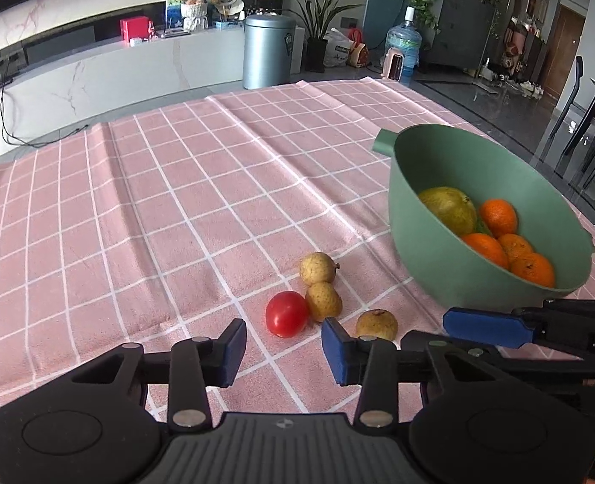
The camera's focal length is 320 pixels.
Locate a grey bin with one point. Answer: [268, 50]
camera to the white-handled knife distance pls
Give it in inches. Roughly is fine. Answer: This image doesn't seem to have a white-handled knife in it.
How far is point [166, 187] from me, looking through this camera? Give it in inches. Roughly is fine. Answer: about 11 inches
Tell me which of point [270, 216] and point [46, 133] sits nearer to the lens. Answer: point [270, 216]
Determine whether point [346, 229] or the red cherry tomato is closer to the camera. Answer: the red cherry tomato
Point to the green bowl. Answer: [431, 238]
